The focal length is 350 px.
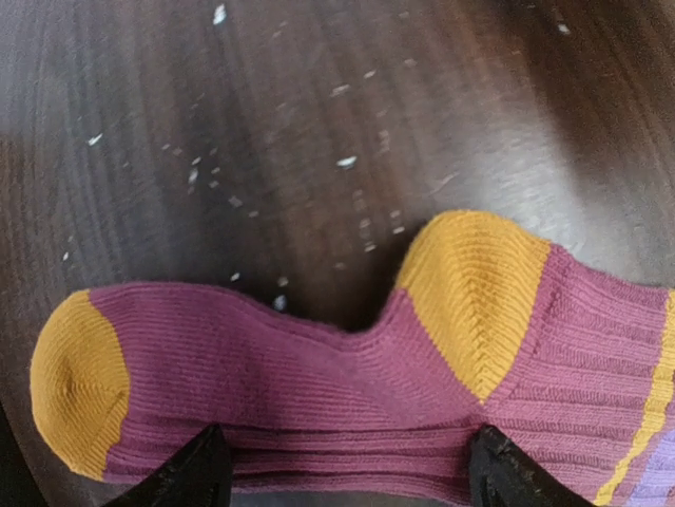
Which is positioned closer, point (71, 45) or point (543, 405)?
point (543, 405)

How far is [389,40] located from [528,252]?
7.4 cm

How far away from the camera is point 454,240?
8.4 cm

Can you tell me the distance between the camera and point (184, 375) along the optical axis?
0.094 m

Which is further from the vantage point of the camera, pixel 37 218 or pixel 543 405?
pixel 37 218

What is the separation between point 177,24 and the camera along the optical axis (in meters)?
0.103

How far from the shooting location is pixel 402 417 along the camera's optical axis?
0.090 m

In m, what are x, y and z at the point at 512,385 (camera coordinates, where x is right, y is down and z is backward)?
(0.046, 0.033, -0.088)

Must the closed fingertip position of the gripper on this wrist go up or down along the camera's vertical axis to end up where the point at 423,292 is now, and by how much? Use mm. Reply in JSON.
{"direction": "up", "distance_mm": 46}

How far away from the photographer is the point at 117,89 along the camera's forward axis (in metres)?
0.109

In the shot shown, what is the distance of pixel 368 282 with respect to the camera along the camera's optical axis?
0.320 feet

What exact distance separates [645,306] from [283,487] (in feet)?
0.415

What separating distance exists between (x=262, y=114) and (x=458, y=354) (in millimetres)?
88

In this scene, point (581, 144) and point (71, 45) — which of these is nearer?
point (581, 144)

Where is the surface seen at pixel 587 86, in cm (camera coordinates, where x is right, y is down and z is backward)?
(7.6, -5.6, -8.4)

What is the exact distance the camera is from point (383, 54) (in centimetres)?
9.3

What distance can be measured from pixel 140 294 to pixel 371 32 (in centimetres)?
10.7

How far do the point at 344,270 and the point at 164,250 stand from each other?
0.061 metres

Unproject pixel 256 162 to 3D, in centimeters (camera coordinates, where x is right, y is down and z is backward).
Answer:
(-2.7, -3.0, -10.1)

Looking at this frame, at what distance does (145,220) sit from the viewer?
0.108m

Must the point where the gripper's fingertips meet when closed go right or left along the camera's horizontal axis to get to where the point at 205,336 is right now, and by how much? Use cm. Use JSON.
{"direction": "left", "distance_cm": 4.1}

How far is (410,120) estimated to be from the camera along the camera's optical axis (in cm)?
9.3

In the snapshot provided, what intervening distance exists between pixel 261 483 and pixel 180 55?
0.488 feet

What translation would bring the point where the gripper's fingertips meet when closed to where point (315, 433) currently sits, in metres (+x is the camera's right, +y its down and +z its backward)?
(-0.010, -0.005, -0.001)

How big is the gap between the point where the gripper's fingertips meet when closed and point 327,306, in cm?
4.2
